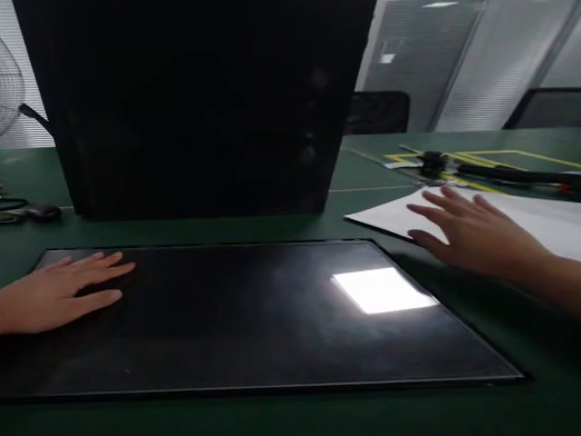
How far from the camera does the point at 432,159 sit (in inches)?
37.03

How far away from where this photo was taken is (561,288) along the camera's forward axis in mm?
399

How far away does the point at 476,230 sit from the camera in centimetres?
46.9

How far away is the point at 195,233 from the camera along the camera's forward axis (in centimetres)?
50.6

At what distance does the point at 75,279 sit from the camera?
315mm

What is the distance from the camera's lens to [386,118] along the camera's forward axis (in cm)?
222.7

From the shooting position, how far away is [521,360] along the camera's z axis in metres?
0.35

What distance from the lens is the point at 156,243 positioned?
466mm

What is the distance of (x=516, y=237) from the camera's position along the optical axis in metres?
0.46

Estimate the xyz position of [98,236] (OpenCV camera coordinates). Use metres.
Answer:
(-0.285, 0.036, 0.463)
